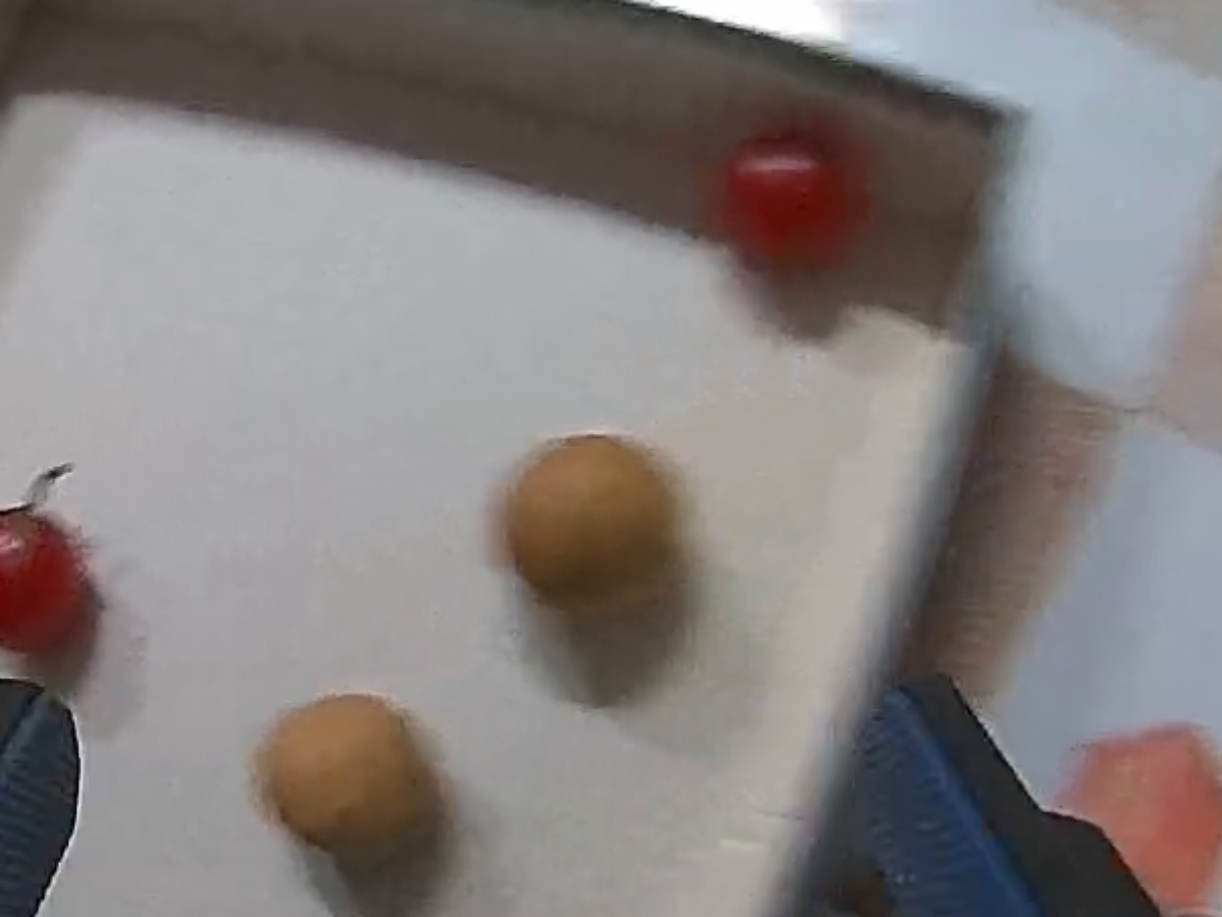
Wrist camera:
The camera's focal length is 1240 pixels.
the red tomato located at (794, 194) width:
2 cm
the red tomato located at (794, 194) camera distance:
18 cm
